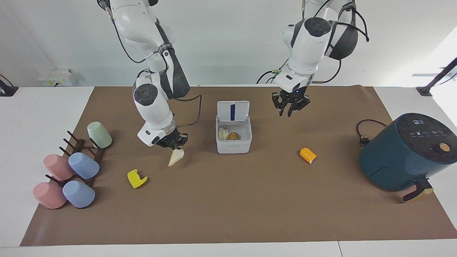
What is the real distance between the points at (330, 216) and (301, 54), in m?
0.621
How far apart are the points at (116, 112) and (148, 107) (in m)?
0.624
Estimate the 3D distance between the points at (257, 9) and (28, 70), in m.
1.934
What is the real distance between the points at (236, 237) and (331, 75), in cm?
179.2
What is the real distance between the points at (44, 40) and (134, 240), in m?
1.704
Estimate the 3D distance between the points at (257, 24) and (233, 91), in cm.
71.4
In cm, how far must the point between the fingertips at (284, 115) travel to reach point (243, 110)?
18.3
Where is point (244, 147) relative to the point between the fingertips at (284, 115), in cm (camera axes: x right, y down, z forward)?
-14.9, 13.6, 10.4
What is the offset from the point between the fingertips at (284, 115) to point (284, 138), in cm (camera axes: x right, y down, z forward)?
5.3, 9.9, 20.6
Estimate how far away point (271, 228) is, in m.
0.812
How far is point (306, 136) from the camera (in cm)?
105.5
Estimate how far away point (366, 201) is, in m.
0.880
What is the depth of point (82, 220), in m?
0.817
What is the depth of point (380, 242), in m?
0.793
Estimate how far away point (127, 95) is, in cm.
119.0
